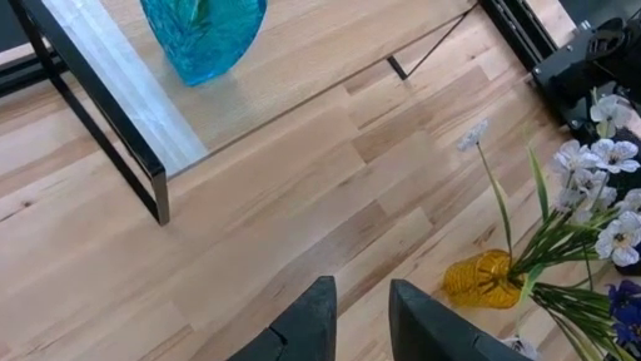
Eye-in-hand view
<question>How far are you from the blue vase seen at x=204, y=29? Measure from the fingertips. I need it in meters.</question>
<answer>The blue vase seen at x=204, y=29 is 0.248m away.</answer>
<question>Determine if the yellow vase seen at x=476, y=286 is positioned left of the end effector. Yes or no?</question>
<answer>no</answer>
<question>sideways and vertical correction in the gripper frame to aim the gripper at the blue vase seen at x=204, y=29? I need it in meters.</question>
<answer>Move 0.098m to the left and 0.089m up.</answer>
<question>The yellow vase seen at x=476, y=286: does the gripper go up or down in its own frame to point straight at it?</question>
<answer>You'd move down.</answer>
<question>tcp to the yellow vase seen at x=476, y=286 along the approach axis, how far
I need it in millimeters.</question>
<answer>352mm from the fingertips.</answer>
